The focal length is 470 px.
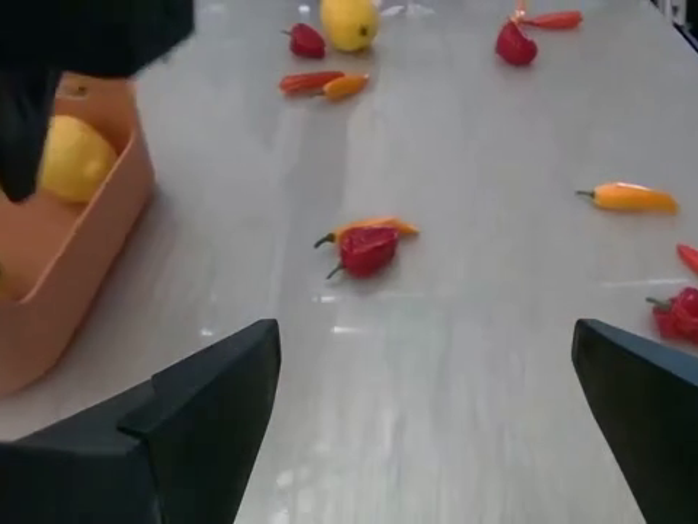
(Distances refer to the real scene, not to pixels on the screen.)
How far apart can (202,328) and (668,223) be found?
0.298 m

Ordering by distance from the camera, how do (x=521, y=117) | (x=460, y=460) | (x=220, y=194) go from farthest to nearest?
(x=521, y=117)
(x=220, y=194)
(x=460, y=460)

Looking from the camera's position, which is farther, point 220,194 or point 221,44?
point 221,44

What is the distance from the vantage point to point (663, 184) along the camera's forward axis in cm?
31.3

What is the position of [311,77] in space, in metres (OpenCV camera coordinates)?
(-0.031, -0.157, 0.407)

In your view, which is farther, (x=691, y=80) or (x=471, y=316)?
(x=691, y=80)

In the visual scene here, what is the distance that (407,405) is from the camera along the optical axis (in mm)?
233

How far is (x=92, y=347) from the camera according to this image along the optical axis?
0.883 feet

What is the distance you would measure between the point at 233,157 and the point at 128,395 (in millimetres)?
312

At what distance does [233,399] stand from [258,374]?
1.0 centimetres

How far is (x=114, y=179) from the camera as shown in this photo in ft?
0.929

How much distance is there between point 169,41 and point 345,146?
202 mm

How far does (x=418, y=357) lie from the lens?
249 mm

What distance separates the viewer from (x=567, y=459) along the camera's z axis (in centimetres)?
21.0

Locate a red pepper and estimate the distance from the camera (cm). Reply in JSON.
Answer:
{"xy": [367, 248], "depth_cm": 27.4}

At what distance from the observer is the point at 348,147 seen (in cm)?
36.1

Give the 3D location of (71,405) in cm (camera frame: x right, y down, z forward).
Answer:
(-14.0, 7.3, 24.8)

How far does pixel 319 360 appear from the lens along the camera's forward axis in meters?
0.253
